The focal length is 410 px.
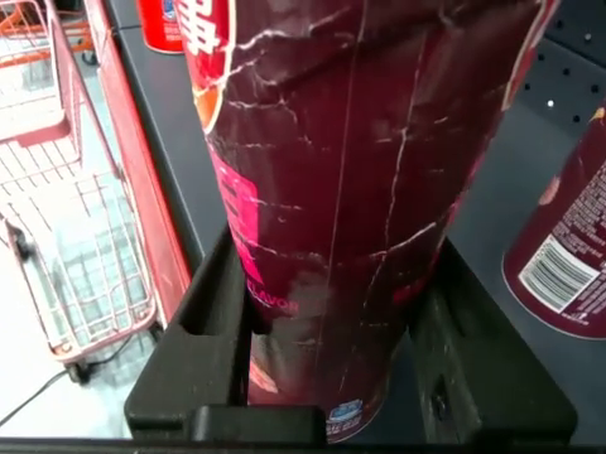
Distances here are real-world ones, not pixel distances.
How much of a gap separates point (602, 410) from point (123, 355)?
1.072 metres

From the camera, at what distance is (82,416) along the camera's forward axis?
3.119 feet

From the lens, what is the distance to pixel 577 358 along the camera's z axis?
0.645 ft

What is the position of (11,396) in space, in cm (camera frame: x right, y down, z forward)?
(-70.4, 41.1, 97.2)

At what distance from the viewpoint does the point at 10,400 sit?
0.967 metres

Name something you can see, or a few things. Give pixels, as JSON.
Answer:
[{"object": "pink wire cart", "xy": [1, 188]}, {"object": "can", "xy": [368, 188]}]

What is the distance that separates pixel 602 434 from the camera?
0.576 feet

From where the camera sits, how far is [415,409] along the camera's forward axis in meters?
0.177

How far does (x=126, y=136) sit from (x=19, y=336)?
1033 millimetres

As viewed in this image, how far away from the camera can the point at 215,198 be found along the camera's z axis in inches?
9.96

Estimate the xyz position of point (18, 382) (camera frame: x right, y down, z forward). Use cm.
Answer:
(-70.1, 38.4, 99.0)

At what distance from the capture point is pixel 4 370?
1.010m

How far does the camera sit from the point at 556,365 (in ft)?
0.637

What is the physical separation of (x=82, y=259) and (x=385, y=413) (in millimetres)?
1240
